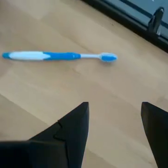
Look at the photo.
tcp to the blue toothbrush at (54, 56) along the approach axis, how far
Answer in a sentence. Moving straight along its axis, the tool tip reaches the level of the blue toothbrush at (54, 56) after 14.8 centimeters.
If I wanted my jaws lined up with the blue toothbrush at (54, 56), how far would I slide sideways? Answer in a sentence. The TCP must translate sideways to align with the blue toothbrush at (54, 56), by 8.9 centimeters to the left.
